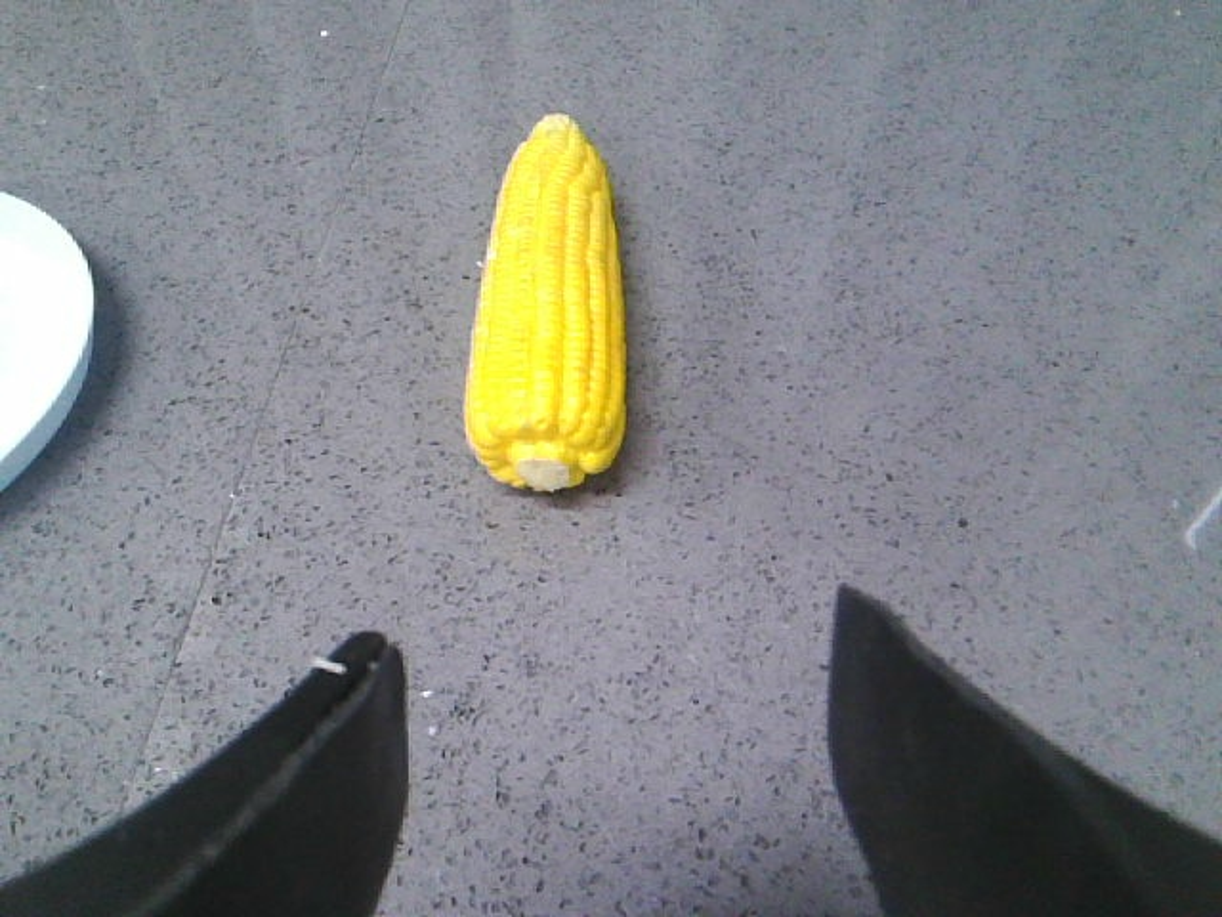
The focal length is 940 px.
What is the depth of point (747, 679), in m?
0.271
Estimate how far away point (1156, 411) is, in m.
0.340
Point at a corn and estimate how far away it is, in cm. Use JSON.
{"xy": [545, 411], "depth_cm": 27.6}
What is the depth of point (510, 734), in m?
0.259
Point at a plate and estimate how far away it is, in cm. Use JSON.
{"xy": [44, 268], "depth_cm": 34.8}
